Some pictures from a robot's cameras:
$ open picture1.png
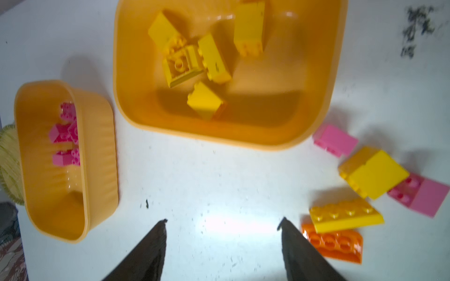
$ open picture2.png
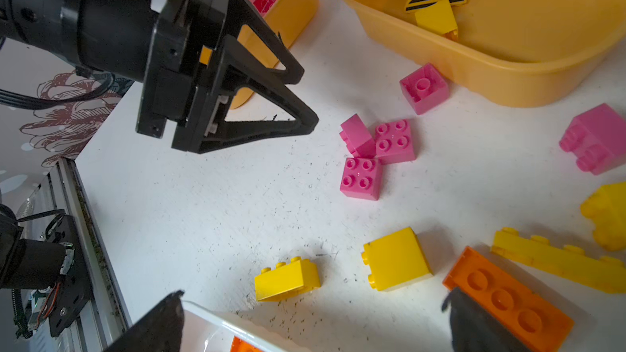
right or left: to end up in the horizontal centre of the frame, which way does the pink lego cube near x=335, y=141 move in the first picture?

left

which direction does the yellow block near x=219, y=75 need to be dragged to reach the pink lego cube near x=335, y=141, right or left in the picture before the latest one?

right

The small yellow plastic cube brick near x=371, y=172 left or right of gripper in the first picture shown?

right

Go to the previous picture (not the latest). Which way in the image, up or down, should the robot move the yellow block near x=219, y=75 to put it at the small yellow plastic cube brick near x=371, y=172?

down

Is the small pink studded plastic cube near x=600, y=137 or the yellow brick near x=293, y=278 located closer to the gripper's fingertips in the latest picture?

the yellow brick

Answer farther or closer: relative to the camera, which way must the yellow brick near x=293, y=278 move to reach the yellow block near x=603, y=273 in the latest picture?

closer

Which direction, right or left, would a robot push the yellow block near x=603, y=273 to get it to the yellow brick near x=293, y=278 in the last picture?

left

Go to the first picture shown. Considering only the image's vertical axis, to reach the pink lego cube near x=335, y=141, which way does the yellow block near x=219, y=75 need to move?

down

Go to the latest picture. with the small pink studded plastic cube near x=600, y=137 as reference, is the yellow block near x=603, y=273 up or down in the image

down

